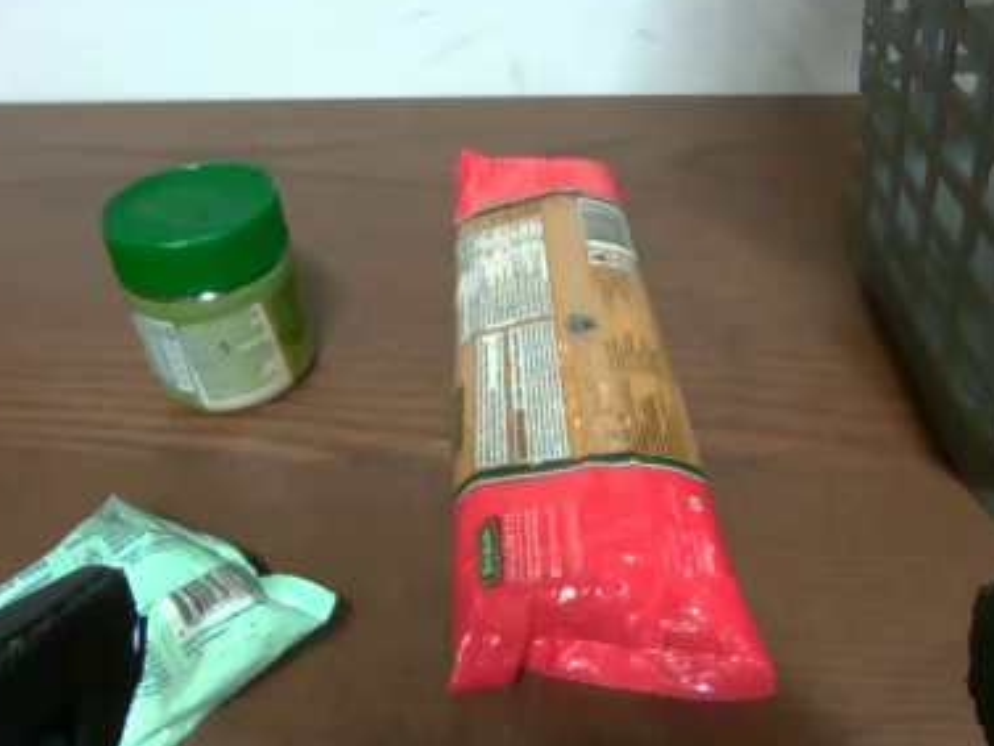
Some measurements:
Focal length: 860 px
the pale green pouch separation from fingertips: 17.8cm
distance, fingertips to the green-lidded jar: 26.6cm
